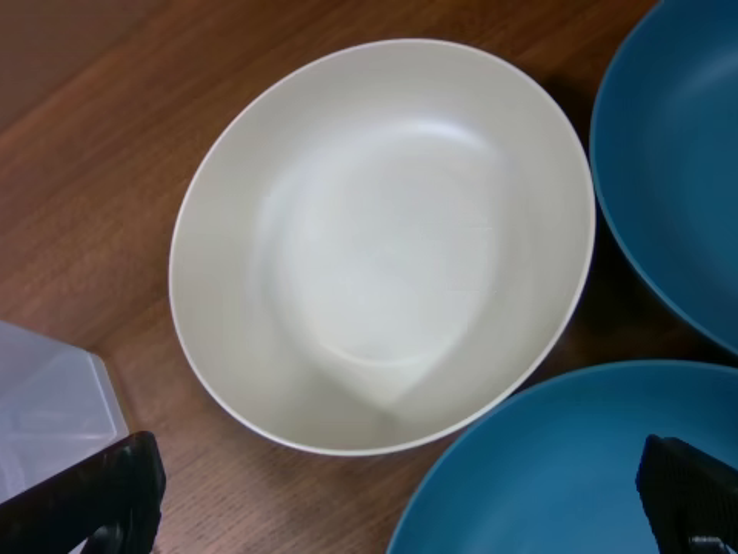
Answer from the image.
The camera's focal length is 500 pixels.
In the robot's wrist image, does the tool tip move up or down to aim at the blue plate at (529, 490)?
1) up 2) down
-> 2
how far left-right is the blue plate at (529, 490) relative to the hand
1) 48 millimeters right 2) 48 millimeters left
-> 1
